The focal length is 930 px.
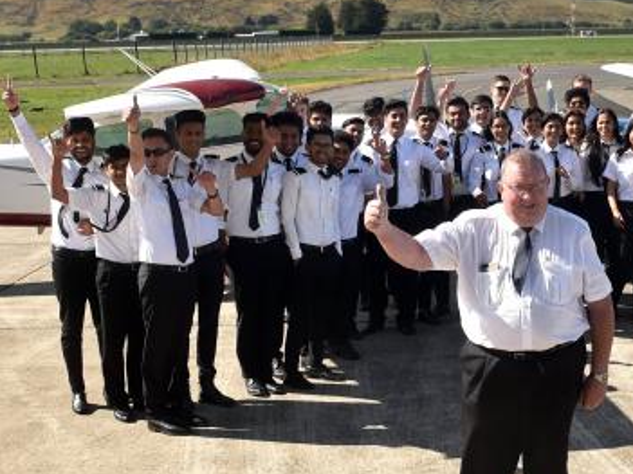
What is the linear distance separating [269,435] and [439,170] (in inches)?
130

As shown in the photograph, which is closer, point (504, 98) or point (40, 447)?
point (40, 447)

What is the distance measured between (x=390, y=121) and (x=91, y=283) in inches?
128

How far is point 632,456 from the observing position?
540 cm

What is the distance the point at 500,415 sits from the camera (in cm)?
375

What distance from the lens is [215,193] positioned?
5989 millimetres

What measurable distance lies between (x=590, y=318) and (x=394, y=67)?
55.3m

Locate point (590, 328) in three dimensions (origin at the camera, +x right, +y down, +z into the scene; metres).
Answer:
(1.16, 0.39, 3.79)

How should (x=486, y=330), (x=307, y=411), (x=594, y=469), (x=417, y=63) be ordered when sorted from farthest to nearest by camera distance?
(x=417, y=63) → (x=307, y=411) → (x=594, y=469) → (x=486, y=330)

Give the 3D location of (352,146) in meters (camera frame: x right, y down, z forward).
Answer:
(0.31, -0.74, 7.66)

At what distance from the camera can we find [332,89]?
40.7m

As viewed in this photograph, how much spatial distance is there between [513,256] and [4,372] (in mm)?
5295

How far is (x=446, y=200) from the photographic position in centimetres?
847

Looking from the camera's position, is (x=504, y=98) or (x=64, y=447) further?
(x=504, y=98)

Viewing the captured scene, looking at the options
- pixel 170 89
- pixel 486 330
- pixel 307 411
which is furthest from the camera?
pixel 170 89

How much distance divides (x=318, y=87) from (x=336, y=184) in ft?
117

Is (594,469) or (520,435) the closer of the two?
(520,435)

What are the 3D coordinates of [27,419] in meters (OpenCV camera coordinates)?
(-1.96, 1.26, 6.68)

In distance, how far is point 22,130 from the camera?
20.8ft

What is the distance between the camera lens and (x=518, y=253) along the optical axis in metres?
3.68

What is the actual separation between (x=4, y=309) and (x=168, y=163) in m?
4.52

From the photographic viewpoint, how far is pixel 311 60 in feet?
228

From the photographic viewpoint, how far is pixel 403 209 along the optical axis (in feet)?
27.2
